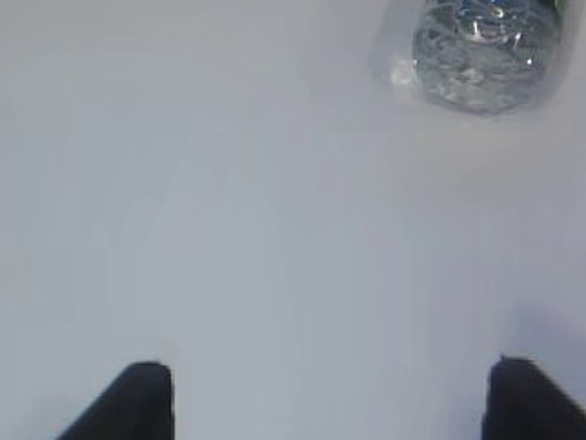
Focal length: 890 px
The spot at (70,59) sits 45 cm from the camera.
The spot at (508,22) lies at roughly 37 cm from the camera.
From the lens, the spot at (93,210) is about 41 cm away.
As far as I can tell, the spot at (233,335) is 38 cm from the camera.
From the lens, the spot at (42,235) is about 41 cm away.
